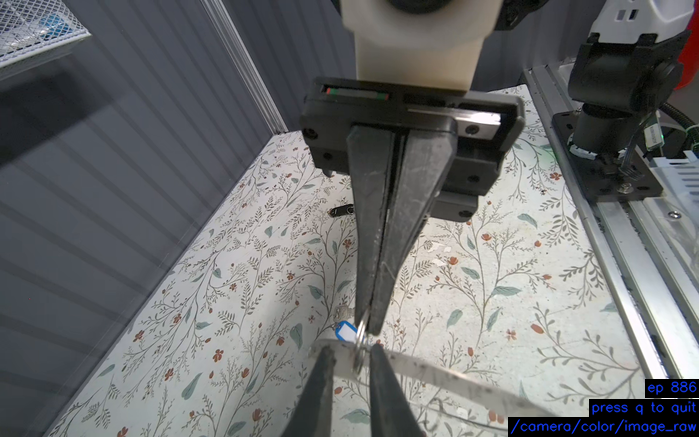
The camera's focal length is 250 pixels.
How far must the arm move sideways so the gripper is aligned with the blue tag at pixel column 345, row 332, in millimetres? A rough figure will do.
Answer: 3 mm left
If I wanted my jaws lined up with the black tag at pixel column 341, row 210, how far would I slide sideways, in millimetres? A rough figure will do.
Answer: 11 mm left
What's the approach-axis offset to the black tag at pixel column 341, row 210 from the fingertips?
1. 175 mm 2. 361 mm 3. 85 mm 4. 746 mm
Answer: 2.
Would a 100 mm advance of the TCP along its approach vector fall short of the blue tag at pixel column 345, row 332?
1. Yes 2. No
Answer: 1.
